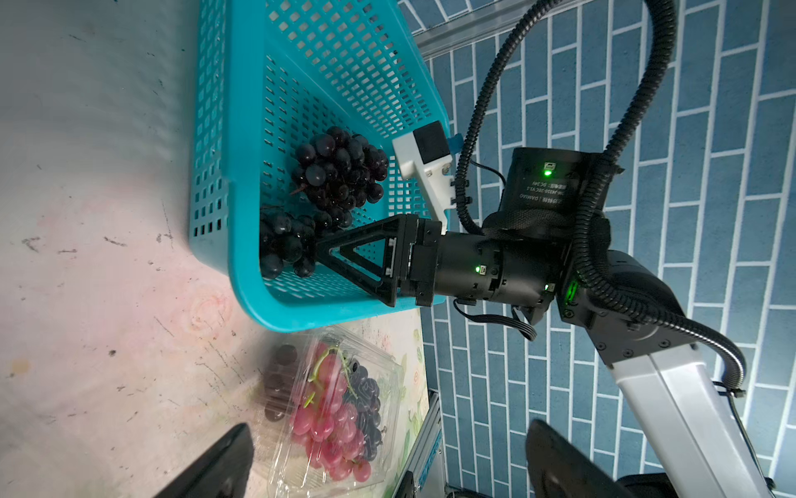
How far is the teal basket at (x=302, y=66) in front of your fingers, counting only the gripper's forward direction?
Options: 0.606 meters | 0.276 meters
0.276 meters
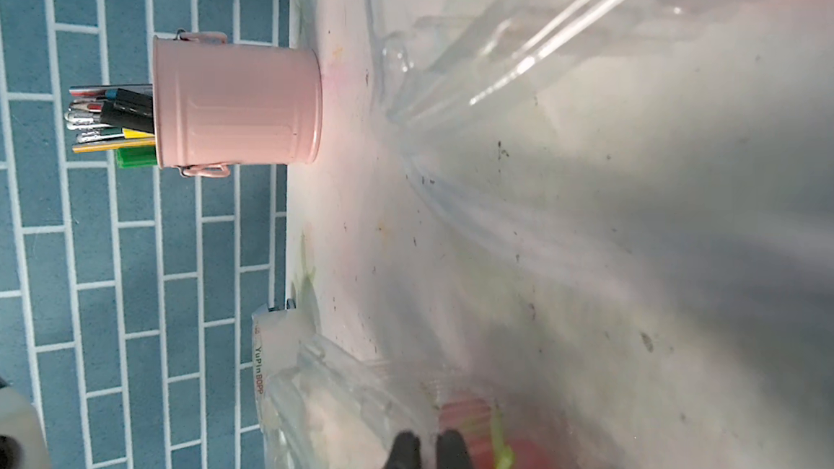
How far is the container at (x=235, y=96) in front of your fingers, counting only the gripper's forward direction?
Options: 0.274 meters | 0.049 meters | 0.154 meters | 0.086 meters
0.274 meters
